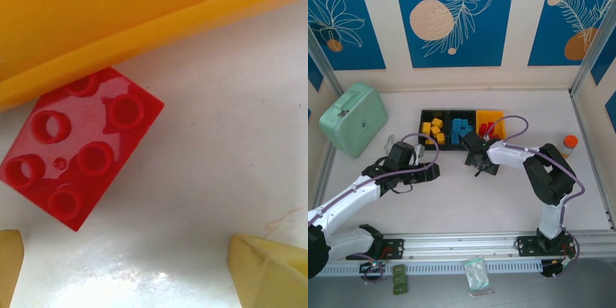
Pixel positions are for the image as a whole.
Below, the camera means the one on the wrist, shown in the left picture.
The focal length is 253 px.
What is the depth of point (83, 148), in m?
0.07
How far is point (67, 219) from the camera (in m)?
0.08
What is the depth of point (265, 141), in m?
0.09
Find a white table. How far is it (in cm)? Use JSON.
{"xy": [227, 128], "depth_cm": 8.7}
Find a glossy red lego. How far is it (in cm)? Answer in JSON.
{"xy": [80, 148], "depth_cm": 7.4}
